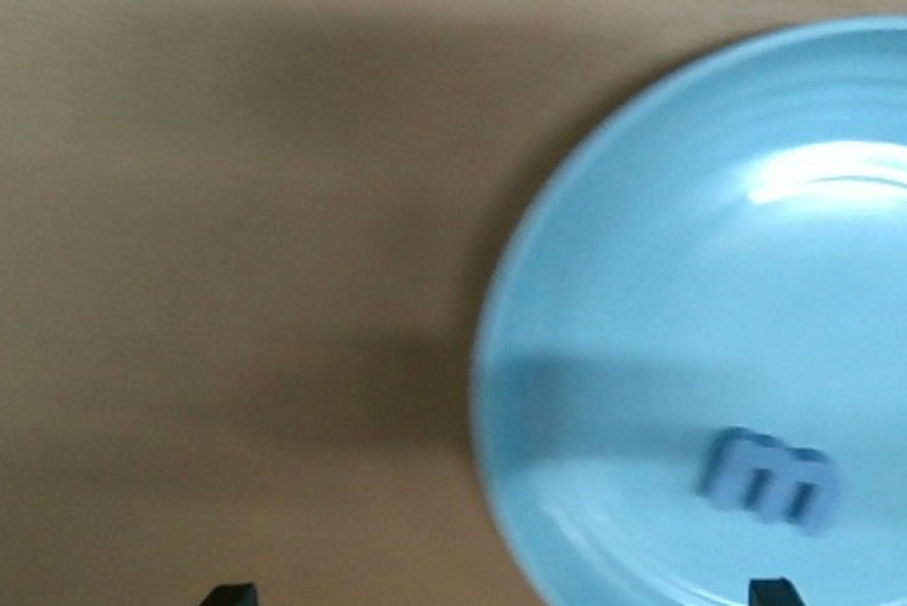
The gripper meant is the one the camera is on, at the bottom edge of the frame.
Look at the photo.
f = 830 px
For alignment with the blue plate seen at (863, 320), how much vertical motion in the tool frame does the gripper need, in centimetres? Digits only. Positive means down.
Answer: -4.4
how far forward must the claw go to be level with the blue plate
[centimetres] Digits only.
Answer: 7.0
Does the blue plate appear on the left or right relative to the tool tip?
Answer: right
